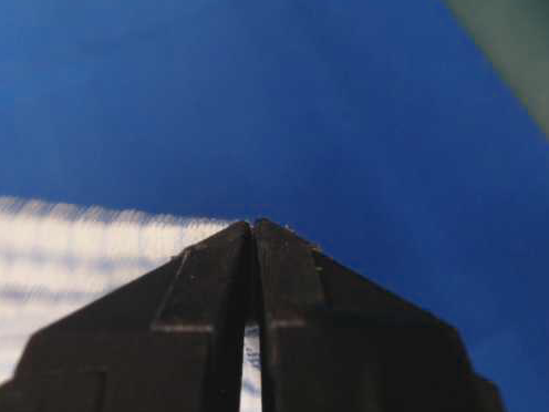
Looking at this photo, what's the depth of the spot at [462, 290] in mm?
~356 mm.
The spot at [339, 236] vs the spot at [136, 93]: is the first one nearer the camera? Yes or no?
Yes.
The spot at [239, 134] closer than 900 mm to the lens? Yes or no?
Yes.
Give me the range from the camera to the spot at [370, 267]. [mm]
~364 mm.
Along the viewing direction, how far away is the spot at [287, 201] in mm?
~388 mm.
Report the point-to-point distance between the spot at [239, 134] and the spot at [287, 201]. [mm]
~54 mm.
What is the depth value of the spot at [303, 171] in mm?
~398 mm.
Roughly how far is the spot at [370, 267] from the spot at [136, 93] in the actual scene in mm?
~178 mm.
